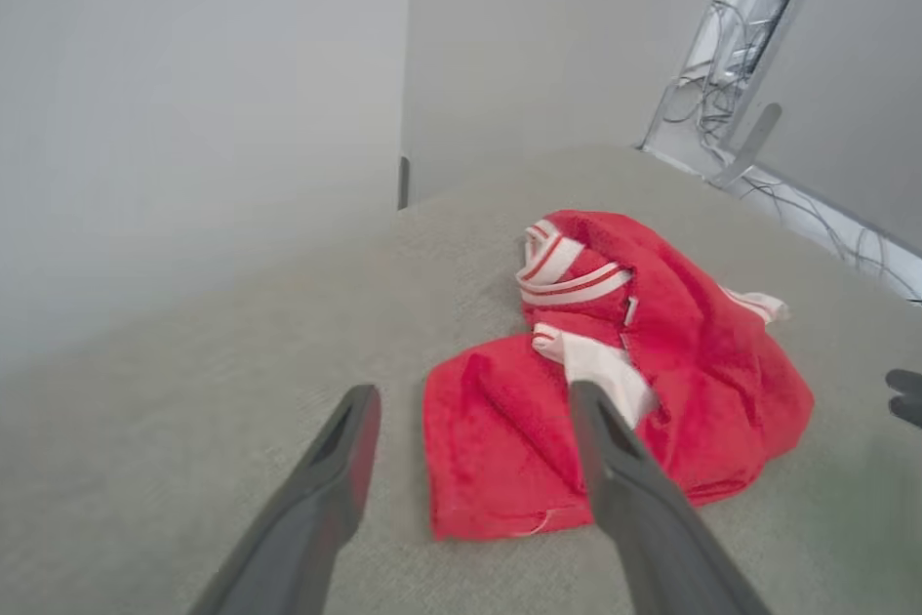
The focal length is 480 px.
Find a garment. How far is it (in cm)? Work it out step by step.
Pixel: (642, 328)
Endpoints: (424, 395), (765, 333)
Apparent span = sqrt((765 - 424)^2 + (395 - 333)^2) = 347 px
Real span: about 21.5 cm
Distance = focal length * real span / apparent span = 480 * 21.5 / 347 = 29.7 cm
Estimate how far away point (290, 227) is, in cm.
56.3
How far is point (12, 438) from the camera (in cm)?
22.6
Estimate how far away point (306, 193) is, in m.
0.556
